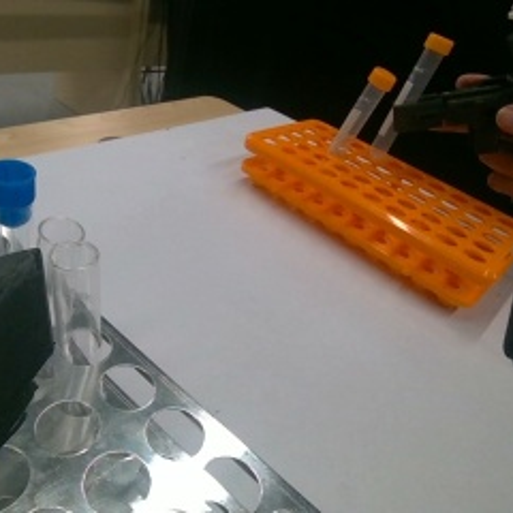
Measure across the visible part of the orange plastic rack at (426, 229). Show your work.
Physical span ~ 23.7 cm
Opposite edges: (246, 141), (502, 273)
Span in pixels = sqrt((502 - 246)**2 + (273 - 141)**2) = 288 px
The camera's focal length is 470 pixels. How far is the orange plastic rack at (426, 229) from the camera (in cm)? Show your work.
Depth = focal length * physical span / span in pixels = 470 * 23.7 / 288 = 38.7 cm
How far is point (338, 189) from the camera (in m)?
0.384
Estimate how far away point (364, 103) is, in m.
0.405
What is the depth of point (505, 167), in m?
0.387
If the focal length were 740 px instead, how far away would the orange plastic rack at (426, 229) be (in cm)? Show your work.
Depth = focal length * physical span / span in pixels = 740 * 23.7 / 288 = 60.9 cm
